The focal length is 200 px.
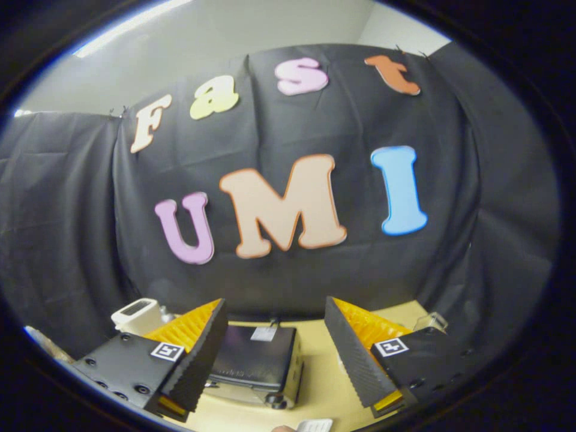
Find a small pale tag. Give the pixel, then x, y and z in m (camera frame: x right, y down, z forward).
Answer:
(264,333), at (-0.048, 0.302, 0.364)

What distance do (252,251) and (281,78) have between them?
79.7cm

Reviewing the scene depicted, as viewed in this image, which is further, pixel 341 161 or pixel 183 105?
pixel 183 105

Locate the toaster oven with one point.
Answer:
(255,363)

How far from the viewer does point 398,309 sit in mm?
577

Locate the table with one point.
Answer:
(324, 384)

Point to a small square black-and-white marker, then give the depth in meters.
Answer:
(168,351), 0.053 meters

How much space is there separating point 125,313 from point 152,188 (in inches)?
24.91

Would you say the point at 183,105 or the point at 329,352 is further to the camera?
the point at 183,105

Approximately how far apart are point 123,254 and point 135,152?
615 millimetres

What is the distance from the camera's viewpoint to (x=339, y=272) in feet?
2.02

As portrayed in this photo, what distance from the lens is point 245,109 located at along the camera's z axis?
64.1cm

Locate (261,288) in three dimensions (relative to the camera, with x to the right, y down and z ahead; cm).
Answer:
(-9.7, 31.0, 67.9)

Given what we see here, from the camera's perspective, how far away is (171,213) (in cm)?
71.9

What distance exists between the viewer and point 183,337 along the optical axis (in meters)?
0.07

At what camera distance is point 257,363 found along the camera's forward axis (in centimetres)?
26.0

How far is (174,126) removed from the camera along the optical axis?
0.70 m

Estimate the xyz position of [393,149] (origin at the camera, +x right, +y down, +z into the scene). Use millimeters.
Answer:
(355, -258, 555)

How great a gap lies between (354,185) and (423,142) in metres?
0.34

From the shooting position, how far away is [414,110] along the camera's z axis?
1.727ft

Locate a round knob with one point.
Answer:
[276,400]
